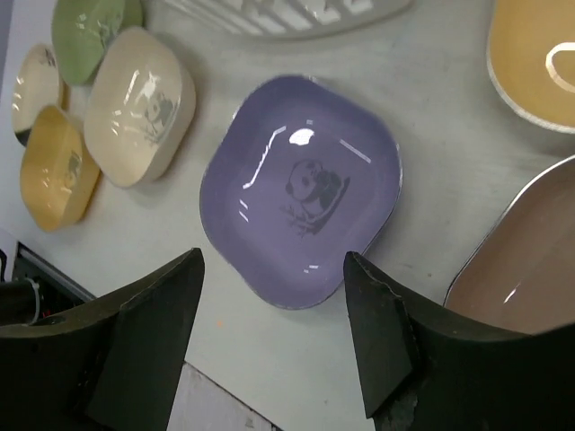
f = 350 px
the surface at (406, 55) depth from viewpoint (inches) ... 9.2
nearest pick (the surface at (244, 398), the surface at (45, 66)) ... surface at (244, 398)
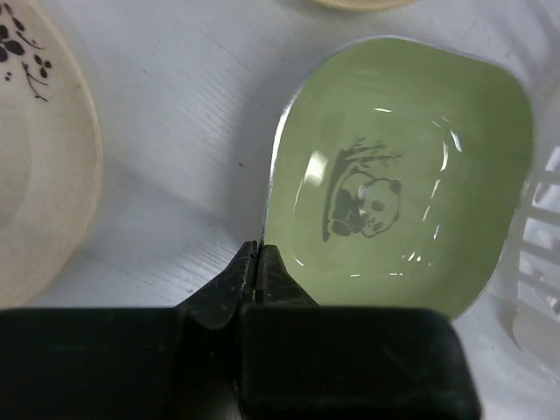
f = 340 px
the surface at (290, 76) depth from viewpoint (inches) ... 6.4
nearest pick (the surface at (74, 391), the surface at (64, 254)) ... surface at (74, 391)
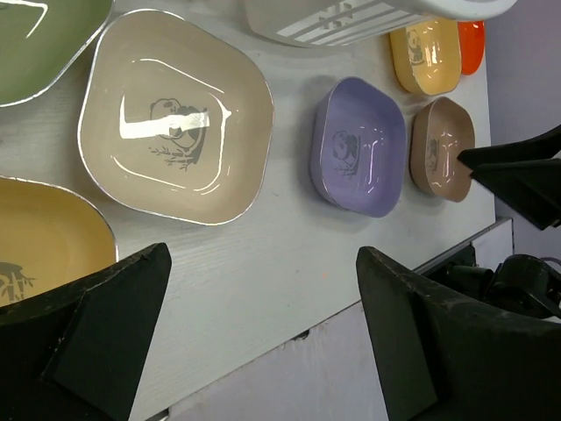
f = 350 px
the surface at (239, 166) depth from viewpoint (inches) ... 12.5
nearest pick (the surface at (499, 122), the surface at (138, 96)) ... surface at (138, 96)
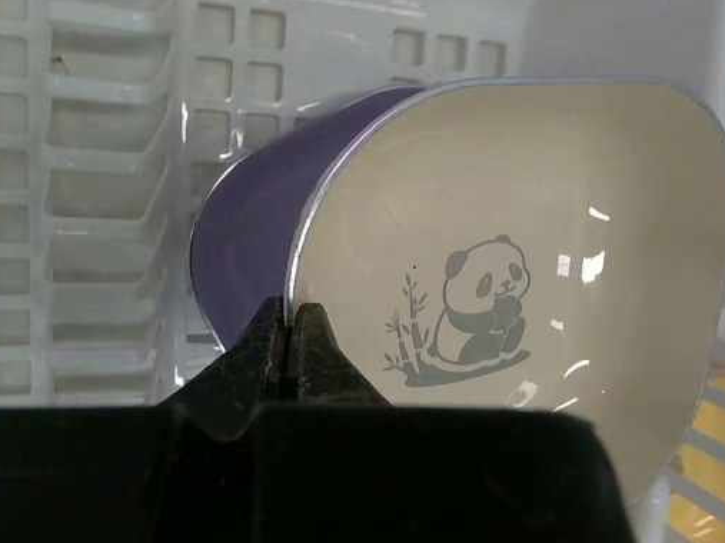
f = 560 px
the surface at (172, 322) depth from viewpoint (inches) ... 9.8
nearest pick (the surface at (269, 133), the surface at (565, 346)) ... surface at (565, 346)
